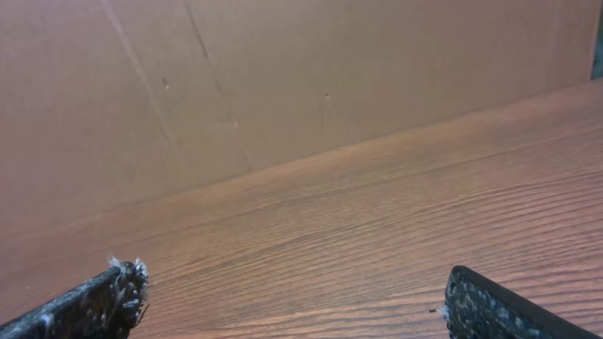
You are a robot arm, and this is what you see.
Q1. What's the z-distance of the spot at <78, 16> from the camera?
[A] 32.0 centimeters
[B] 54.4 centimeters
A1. [B]

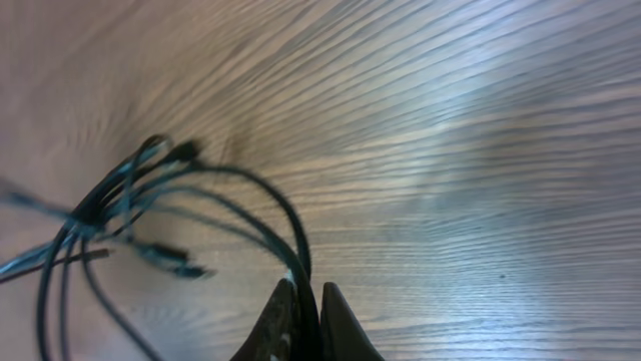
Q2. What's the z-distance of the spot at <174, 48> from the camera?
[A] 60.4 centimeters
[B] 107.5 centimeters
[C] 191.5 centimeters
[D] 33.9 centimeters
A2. [D]

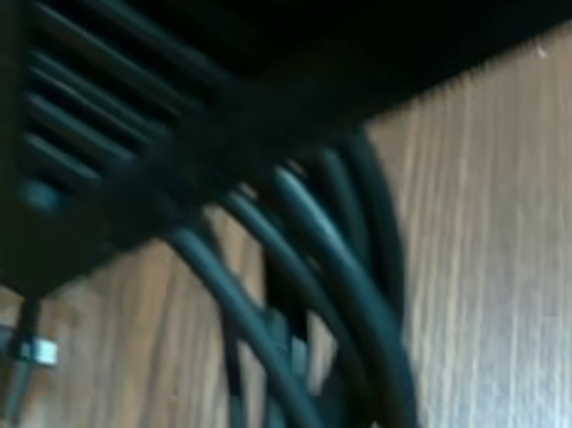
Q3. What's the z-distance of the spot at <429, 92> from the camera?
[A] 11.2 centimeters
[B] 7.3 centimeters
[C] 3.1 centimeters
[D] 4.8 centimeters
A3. [B]

